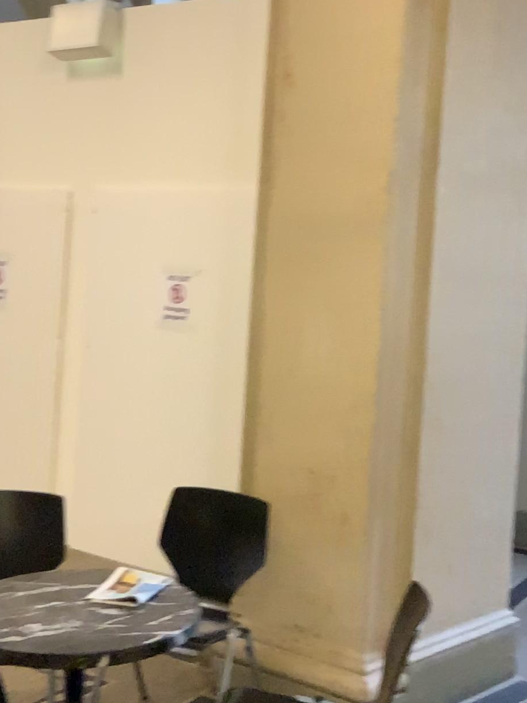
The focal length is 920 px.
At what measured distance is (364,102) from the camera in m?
3.34

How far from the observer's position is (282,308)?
11.6 feet

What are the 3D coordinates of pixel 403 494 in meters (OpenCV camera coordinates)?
(0.53, 0.54, 3.49)

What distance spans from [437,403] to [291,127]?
47.5 inches

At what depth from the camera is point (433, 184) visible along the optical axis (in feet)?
11.1

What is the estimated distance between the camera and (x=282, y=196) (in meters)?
3.53

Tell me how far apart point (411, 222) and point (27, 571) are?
182 cm

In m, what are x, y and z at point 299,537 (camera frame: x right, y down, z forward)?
(0.14, 0.71, 3.54)

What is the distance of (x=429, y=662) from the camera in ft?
11.7

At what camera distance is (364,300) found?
3366 millimetres

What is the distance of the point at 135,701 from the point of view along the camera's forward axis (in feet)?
11.3

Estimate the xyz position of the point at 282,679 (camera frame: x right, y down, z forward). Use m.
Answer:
(0.07, 1.22, 3.48)

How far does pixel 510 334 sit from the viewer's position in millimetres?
3733

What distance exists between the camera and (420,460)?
357 cm
